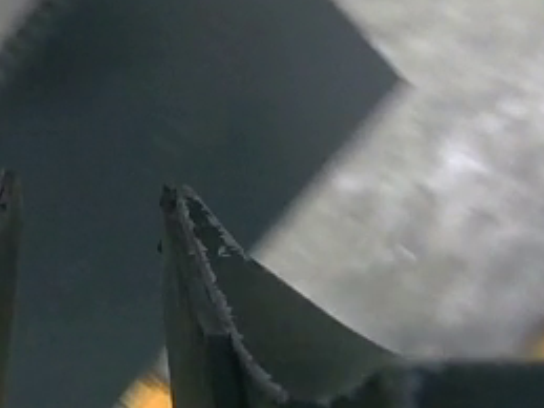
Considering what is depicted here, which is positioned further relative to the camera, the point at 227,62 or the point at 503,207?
the point at 503,207

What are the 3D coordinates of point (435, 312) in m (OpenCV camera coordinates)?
(0.062, 0.041, 0.347)

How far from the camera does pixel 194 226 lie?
0.12 meters

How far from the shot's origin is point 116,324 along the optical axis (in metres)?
0.25

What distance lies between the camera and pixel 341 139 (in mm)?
258

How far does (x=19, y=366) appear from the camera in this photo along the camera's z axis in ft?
0.78

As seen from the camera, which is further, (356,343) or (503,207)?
(503,207)

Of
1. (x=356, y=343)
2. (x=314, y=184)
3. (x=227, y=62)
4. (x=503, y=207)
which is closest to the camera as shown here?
(x=356, y=343)

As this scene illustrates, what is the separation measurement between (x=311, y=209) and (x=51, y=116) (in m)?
0.11

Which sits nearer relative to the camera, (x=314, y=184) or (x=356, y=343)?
(x=356, y=343)

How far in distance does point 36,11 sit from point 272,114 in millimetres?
74

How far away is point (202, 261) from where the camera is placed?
0.347 ft

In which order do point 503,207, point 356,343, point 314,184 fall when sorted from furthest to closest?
point 503,207
point 314,184
point 356,343

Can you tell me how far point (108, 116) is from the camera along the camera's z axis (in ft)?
0.72

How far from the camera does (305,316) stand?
9.2 cm

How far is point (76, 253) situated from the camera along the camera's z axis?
0.23 m

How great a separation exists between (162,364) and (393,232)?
0.320 ft

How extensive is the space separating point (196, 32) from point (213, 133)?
31 millimetres

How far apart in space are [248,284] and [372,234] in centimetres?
21.8

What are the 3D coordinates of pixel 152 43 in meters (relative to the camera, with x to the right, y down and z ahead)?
(-0.032, -0.043, 0.215)

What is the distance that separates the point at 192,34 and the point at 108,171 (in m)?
0.04

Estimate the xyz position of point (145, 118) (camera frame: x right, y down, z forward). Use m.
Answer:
(-0.035, -0.023, 0.224)

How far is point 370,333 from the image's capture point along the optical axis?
1.100ft
